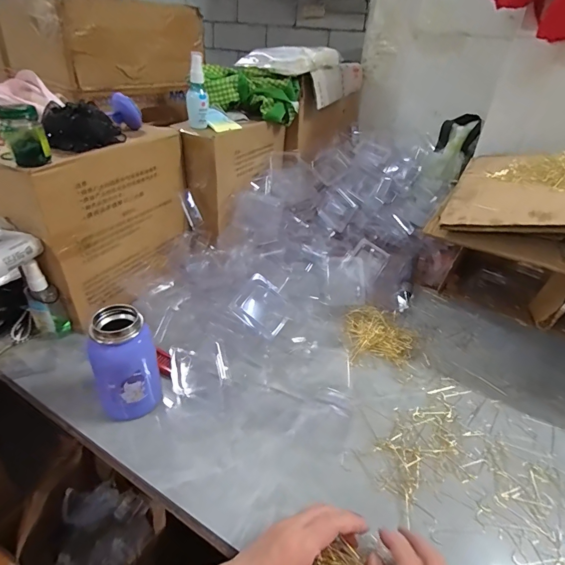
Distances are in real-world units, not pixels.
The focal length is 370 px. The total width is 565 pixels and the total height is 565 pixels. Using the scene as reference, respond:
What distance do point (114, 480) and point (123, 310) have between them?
1.482 feet

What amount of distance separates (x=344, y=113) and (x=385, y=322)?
2.187 ft

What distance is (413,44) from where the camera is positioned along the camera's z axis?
96.5cm

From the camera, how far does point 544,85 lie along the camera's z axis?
2.576 ft

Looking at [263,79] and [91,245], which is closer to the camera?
[91,245]

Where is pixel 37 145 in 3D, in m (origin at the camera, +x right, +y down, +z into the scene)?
(-0.315, -0.176, 0.472)

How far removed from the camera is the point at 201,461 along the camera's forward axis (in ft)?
1.439

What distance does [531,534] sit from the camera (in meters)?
0.398

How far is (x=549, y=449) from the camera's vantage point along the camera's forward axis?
1.593 ft

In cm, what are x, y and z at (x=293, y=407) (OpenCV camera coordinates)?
(1.6, 17.4, 51.0)

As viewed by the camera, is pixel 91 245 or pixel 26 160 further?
pixel 91 245

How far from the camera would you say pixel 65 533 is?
27.62 inches

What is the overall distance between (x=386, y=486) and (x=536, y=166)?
2.024 feet

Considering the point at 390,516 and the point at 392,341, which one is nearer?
the point at 390,516

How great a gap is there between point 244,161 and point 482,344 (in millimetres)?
579

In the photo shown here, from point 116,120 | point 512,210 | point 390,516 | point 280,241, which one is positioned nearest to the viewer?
point 390,516

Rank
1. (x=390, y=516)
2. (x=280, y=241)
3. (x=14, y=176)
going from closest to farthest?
1. (x=390, y=516)
2. (x=14, y=176)
3. (x=280, y=241)

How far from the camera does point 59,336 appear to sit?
1.954 feet

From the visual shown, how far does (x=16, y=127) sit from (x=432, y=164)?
86.7 cm

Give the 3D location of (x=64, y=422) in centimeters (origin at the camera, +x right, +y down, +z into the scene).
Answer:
(-27.9, 17.8, 46.9)

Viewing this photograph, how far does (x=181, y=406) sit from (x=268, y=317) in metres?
0.200

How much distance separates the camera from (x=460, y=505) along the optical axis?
414mm

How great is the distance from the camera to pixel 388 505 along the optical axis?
0.410 meters
